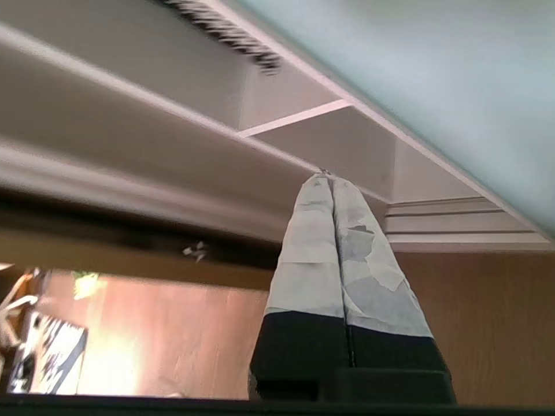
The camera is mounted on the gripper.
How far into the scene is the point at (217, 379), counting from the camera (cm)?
125.7 cm
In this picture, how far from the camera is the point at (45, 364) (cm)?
243.1 cm
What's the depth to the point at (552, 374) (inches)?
24.6 in
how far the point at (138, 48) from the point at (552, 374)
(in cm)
82.4 cm
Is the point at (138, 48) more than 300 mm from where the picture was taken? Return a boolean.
true
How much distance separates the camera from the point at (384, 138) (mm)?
818 mm
